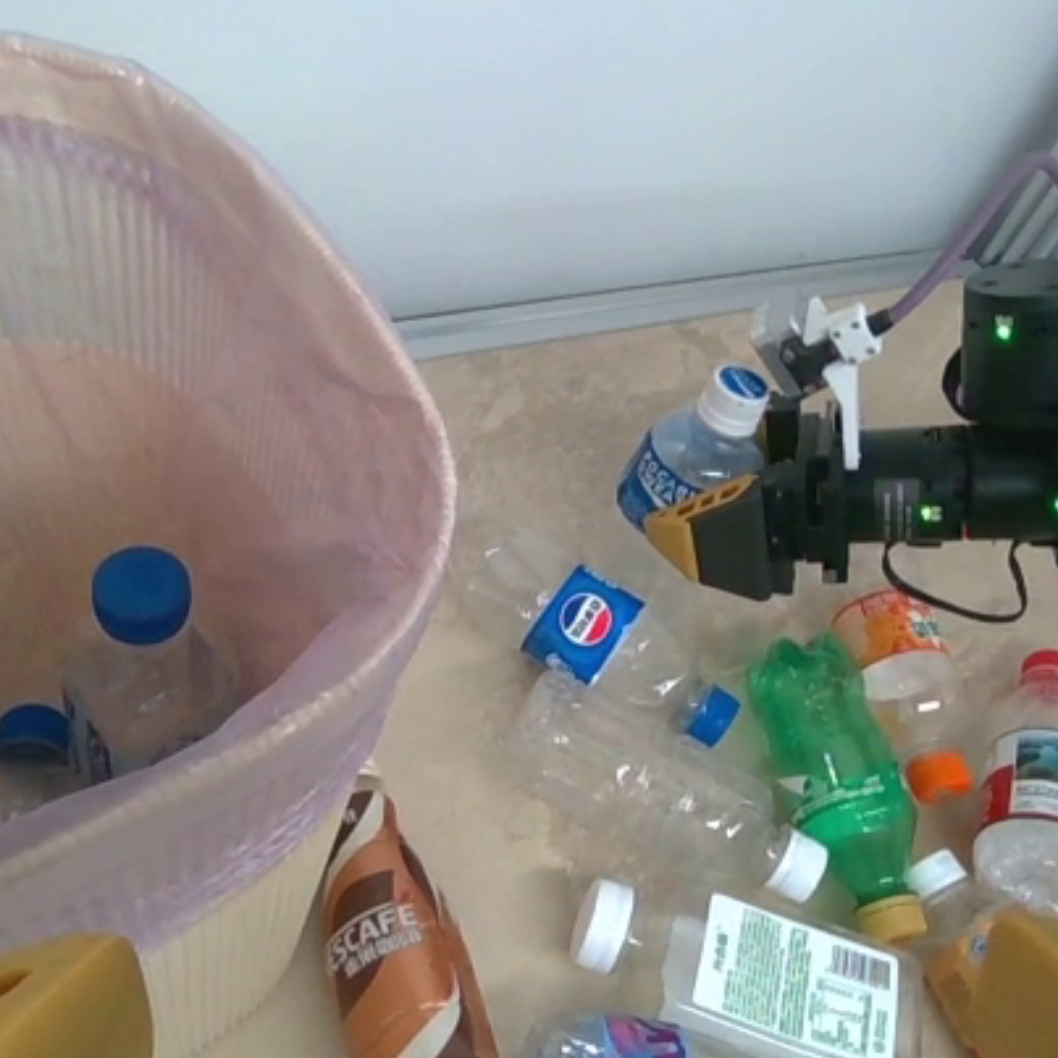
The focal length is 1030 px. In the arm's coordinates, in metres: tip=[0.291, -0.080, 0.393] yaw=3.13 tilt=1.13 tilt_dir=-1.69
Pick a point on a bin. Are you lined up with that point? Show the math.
Bin: pixel (384, 473)
Going straight down, the gripper lands: below the picture
Error right in the picture ≈ -0.022 m
Error up in the picture ≈ 0.155 m
Picture right, in the arm's axes = (cos(yaw), sin(yaw)) = (cos(3.13), sin(3.13)) = (-1.000, 0.012)
Picture up, in the arm's axes = (-sin(yaw), cos(yaw)) = (-0.012, -1.000)
Move = error right × picture right + error up × picture up = -0.022 × (-1.000, 0.012) + 0.155 × (-0.012, -1.000) = (0.020, -0.155) m
Goal = tip + move = (0.291, -0.080) + (0.020, -0.155) = (0.311, -0.235) m
Length of the move = √(0.020² + (-0.155)²) = 0.156 m
Lined up (within 0.02 m)? 0.156 ≥ 0.02, so no
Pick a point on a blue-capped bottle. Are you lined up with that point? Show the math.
Blue-capped bottle: pixel (691, 450)
Going straight down, the gripper lands: below the picture
Error right in the picture ≈ 0.125 m
Error up in the picture ≈ 0.339 m
Picture right, in the arm's axes = (cos(yaw), sin(yaw)) = (cos(3.13), sin(3.13)) = (-1.000, 0.012)
Picture up, in the arm's axes = (-sin(yaw), cos(yaw)) = (-0.012, -1.000)
Move = error right × picture right + error up × picture up = 0.125 × (-1.000, 0.012) + 0.339 × (-0.012, -1.000) = (-0.129, -0.338) m
Goal = tip + move = (0.291, -0.080) + (-0.129, -0.338) = (0.162, -0.418) m
Length of the move = √((-0.129)² + (-0.338)²) = 0.362 m
Lined up (within 0.02 m)? 0.362 ≥ 0.02, so no
